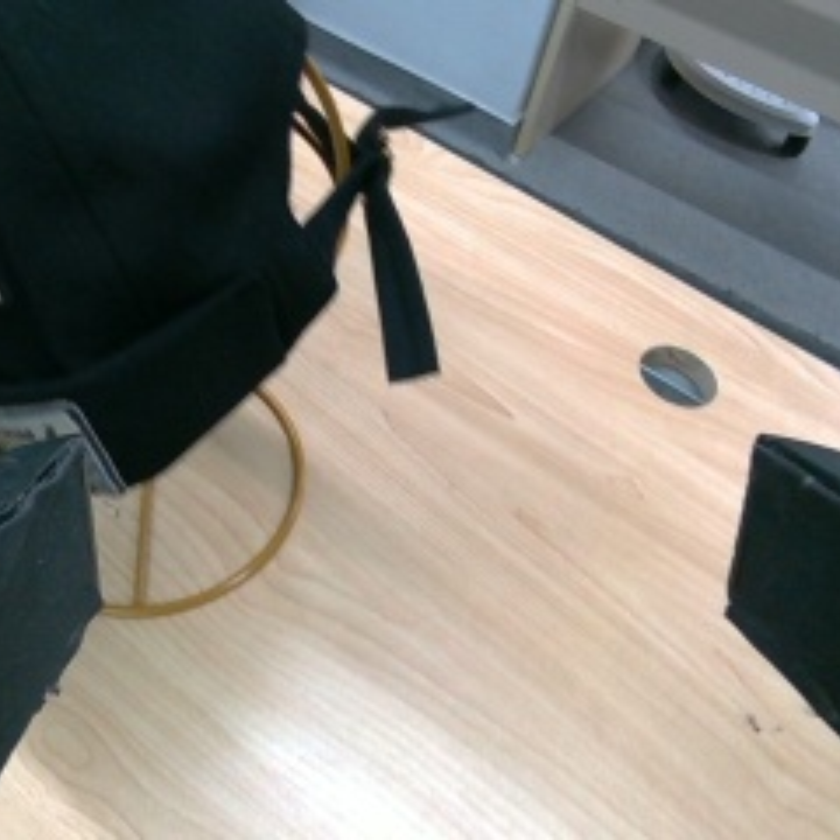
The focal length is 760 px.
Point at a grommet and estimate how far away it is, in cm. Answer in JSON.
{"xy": [680, 372], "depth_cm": 47.5}
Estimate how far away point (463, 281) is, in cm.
50.2
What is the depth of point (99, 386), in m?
0.17
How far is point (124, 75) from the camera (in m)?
0.17
